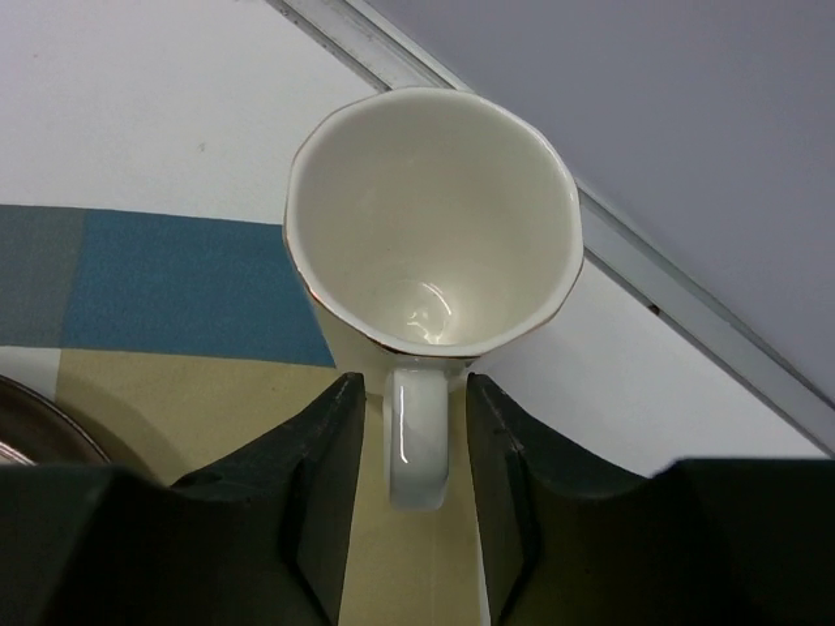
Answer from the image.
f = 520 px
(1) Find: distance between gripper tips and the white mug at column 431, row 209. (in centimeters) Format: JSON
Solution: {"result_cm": 6.2}
